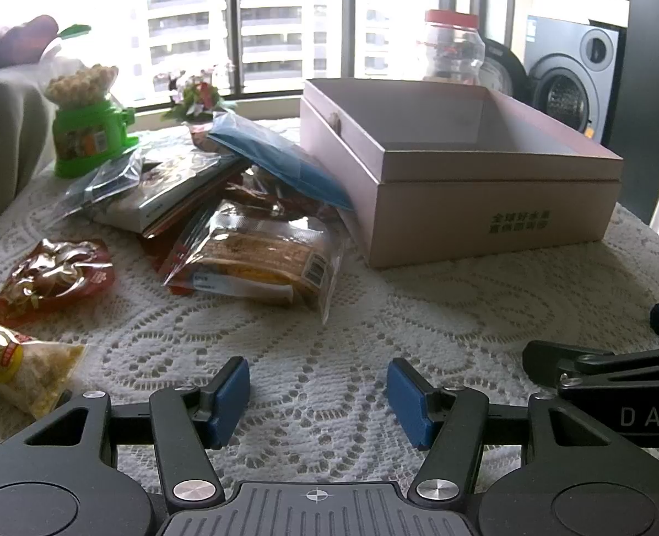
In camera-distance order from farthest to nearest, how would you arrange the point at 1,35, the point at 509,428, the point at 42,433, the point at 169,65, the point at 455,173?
the point at 169,65, the point at 1,35, the point at 455,173, the point at 509,428, the point at 42,433

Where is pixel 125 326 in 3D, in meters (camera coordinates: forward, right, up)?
(0.181, -0.099, -0.028)

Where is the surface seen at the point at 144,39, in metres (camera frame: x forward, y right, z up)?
(2.046, -1.113, 1.395)

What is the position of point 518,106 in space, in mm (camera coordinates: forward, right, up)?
(337, 178, 151)

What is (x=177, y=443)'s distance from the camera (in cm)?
7.4

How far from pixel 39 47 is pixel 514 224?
21.96 inches

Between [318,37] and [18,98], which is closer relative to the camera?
[18,98]

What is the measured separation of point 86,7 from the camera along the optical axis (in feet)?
5.932

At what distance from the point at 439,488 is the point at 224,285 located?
0.487 ft

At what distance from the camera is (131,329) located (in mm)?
180

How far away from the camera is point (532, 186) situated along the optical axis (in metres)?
0.227

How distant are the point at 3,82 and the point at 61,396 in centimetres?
35.5

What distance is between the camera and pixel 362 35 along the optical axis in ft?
7.544

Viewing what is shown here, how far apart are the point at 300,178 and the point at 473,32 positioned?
31.6cm

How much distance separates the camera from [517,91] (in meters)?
1.719

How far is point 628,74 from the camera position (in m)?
1.135

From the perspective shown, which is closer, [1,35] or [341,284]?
[341,284]

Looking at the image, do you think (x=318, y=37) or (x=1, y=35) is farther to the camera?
(x=318, y=37)

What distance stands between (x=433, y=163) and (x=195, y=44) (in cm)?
249.5

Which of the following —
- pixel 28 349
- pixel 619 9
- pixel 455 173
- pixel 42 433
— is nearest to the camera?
pixel 42 433

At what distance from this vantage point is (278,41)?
7.349 feet

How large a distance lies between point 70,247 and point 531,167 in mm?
278

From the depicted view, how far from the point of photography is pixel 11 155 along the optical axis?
0.299m
